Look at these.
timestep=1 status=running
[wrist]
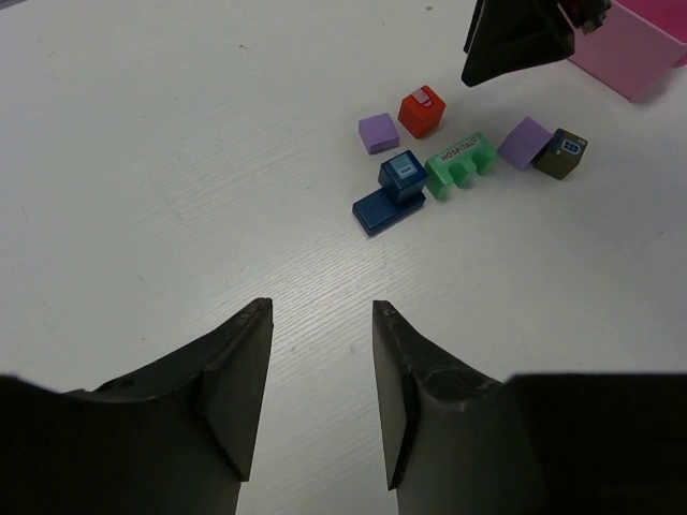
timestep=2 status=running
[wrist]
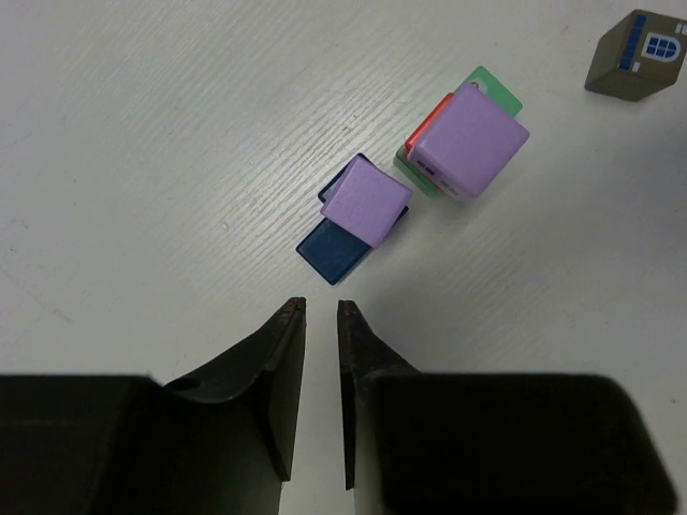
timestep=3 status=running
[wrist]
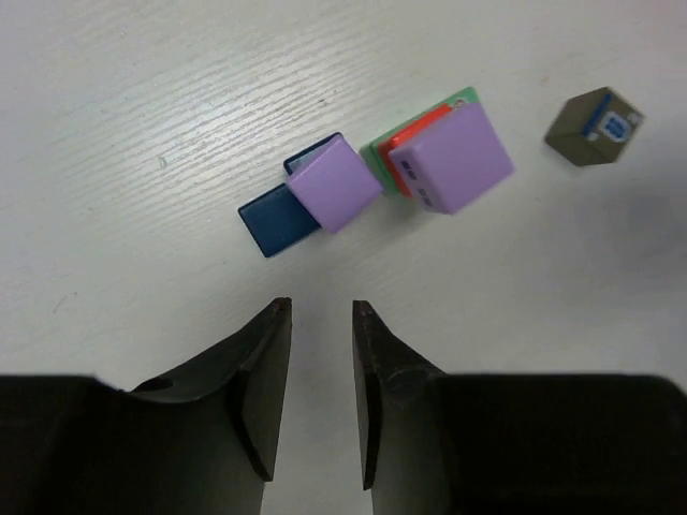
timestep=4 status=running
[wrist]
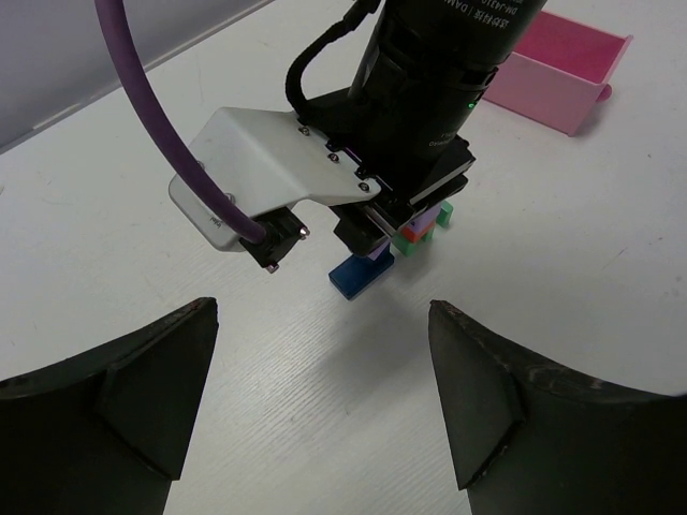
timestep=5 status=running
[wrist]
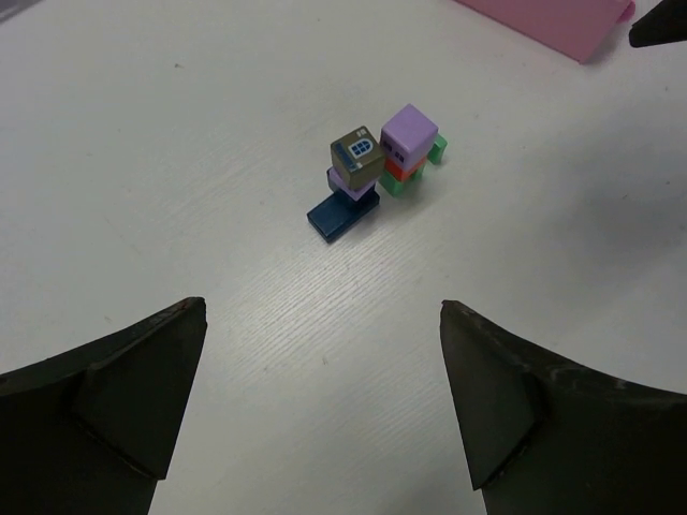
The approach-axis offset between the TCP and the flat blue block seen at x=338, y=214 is 18 centimetres.
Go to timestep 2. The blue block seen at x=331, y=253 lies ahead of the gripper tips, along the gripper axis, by 7 centimetres.
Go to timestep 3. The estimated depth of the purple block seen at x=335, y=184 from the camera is 17 centimetres.
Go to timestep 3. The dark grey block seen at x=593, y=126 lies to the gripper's right.
